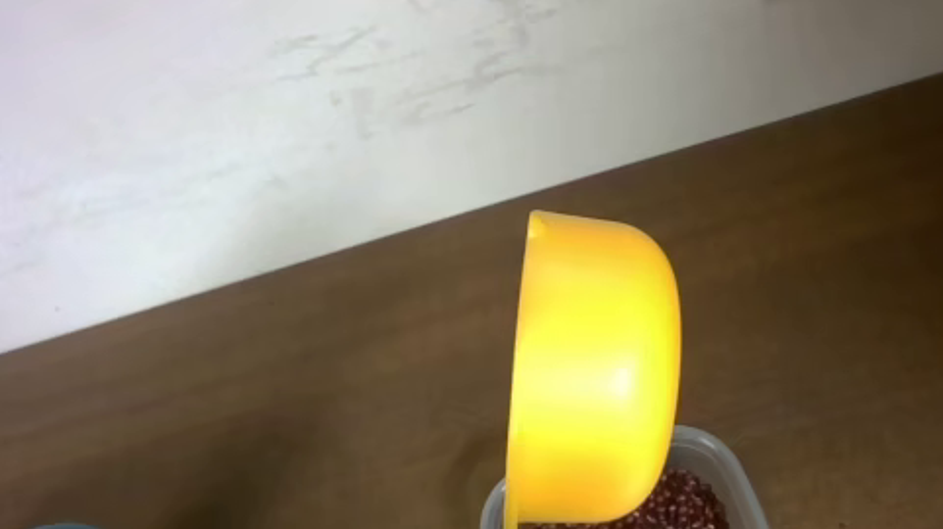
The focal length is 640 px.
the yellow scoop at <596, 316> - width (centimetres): 3
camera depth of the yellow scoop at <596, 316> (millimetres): 100
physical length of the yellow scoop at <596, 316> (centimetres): 5
